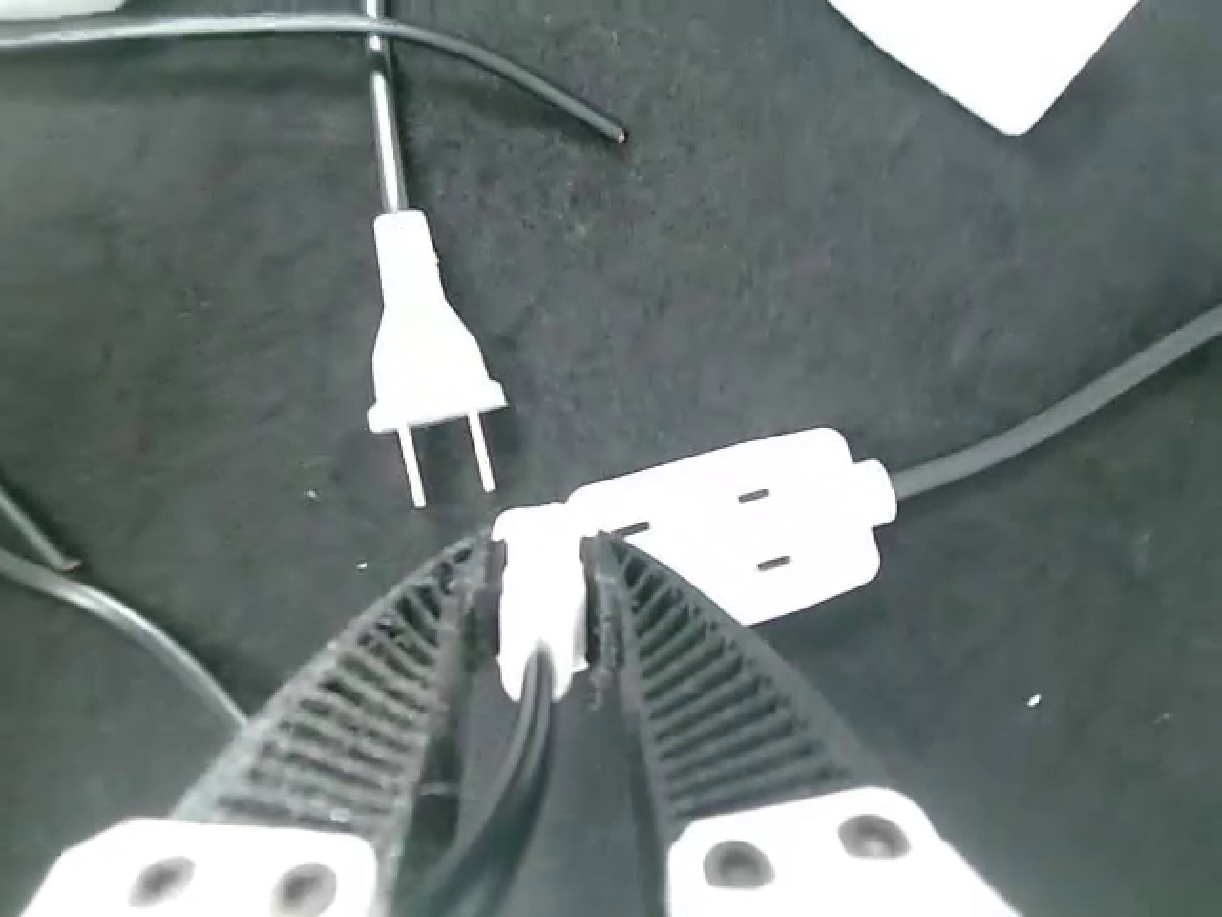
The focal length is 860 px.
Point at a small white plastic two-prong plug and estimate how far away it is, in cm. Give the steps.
Pixel: (430, 373)
Opposite edges: (373, 357), (483, 361)
Apparent size = sqrt((483 - 373)^2 + (361 - 357)^2) = 110 px
Physical size: about 2.0 cm
Depth = focal length * physical size / apparent size = 860 * 2.0 / 110 = 15.6 cm
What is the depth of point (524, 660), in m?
0.119
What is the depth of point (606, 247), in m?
0.161
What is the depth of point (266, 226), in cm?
16.0
